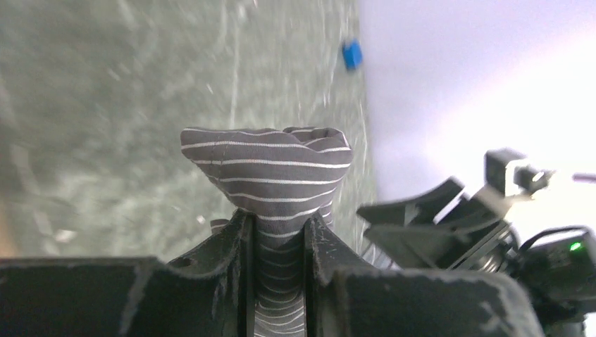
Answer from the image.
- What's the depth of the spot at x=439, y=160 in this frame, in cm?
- Close to 66.0 centimetres.
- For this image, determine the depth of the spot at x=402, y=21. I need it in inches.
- The camera is 25.0 inches from the spot at x=402, y=21.
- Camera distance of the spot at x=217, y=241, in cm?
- Its depth is about 9.0 centimetres.
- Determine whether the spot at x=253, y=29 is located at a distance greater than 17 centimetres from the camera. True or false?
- True
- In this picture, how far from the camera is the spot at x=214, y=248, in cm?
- Around 8.4 centimetres.
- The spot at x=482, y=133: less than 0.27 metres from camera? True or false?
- False
